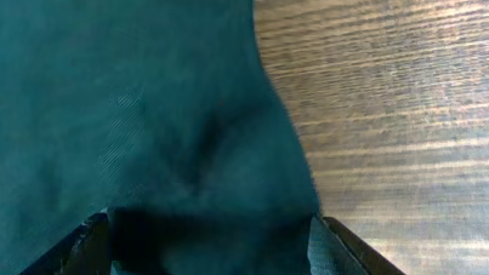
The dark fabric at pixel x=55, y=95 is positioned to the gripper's left.
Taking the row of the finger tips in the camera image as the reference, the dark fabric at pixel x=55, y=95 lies above it.
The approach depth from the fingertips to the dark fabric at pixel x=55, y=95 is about 6 centimetres.
